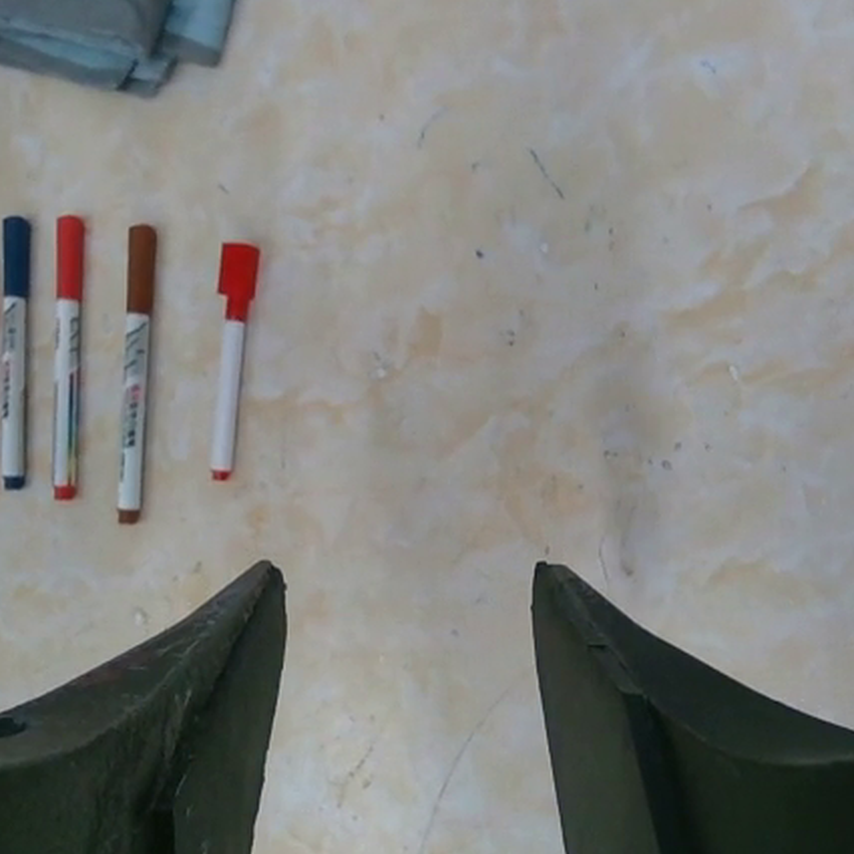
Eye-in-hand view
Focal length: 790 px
Q: The grey cloth near (x=103, y=33): nearer than 60 cm to the end effector's fingertips? (yes/no)
A: yes
Q: What's the lateral misalignment of the pen near (x=139, y=238) relative to the jaws? (Unit: cm)
A: I'd say 13.2 cm left.
Q: Tell me how much farther the gripper must advance to line up with the pen near (x=139, y=238). (Unit: cm)
A: Around 23.8 cm forward.
